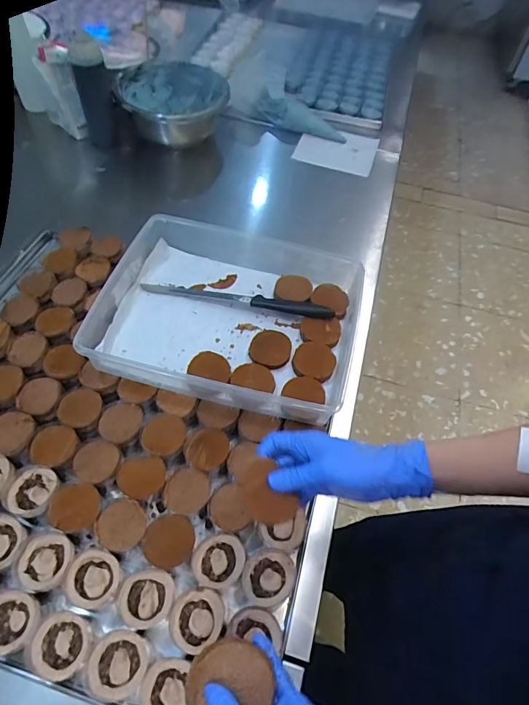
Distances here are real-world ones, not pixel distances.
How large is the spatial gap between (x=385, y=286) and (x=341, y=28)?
3.180 ft

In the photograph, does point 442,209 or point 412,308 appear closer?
point 412,308

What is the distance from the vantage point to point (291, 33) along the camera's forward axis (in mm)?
1551

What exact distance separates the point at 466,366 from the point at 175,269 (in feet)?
4.375

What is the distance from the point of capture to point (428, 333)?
172.2 centimetres

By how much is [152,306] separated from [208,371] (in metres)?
0.156

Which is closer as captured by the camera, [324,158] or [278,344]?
[278,344]

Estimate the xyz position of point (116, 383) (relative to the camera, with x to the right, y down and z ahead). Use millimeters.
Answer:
(-209, 44, 591)

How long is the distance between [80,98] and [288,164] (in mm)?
489

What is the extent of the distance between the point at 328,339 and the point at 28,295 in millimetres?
472

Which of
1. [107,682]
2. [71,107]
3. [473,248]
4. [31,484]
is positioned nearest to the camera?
[107,682]

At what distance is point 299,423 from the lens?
1.853ft

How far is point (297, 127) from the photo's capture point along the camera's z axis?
1.064 m

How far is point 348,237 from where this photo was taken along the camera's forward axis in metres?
0.911

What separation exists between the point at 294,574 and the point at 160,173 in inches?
38.31

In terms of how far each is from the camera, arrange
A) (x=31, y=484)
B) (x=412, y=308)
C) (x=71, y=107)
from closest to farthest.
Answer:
(x=31, y=484)
(x=71, y=107)
(x=412, y=308)

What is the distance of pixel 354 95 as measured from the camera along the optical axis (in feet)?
4.078

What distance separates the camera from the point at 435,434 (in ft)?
4.641

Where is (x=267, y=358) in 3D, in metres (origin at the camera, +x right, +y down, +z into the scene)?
(0.004, 0.009, 0.601)

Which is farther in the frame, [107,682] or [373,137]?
[373,137]

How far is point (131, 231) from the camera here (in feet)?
3.862

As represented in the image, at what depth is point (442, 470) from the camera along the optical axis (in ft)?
1.229

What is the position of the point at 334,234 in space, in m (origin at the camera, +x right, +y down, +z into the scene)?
(0.151, -0.256, 0.909)
